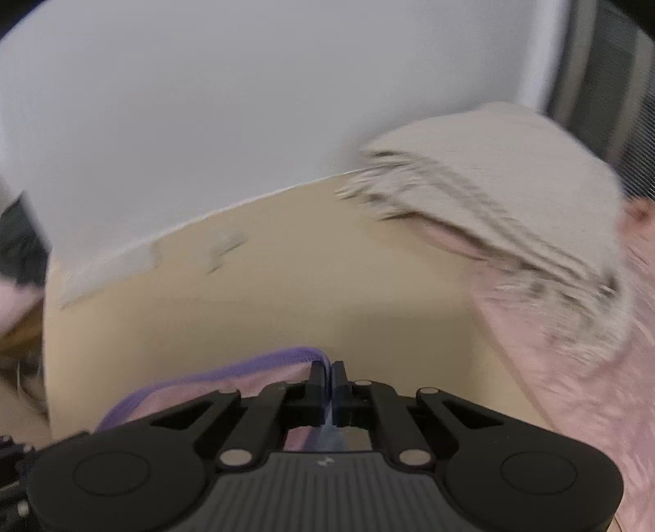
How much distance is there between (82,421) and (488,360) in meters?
0.304

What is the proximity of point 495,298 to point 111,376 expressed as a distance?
31.3 centimetres

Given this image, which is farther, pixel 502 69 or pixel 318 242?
pixel 502 69

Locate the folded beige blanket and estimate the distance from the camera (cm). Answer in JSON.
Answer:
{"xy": [504, 184], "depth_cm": 23.2}

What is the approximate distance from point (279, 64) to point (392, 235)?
0.205m

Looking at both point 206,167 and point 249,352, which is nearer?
point 249,352

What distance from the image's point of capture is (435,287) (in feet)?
0.831

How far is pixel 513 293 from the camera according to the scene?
226 millimetres

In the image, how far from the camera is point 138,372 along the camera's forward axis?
0.182 metres

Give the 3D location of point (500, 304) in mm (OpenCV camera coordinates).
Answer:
(149, 7, 228)

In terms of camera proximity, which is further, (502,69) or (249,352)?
(502,69)

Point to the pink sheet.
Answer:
(594, 385)

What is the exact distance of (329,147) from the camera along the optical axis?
1.080 ft

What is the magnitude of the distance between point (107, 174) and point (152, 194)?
0.052m

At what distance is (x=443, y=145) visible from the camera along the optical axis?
0.266 meters

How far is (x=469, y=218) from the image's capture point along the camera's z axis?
24.6 centimetres

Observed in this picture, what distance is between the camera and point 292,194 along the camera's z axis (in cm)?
33.5

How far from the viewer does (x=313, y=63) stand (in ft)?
0.785

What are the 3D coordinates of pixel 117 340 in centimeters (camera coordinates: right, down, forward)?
(-16.3, 3.5, 19.6)
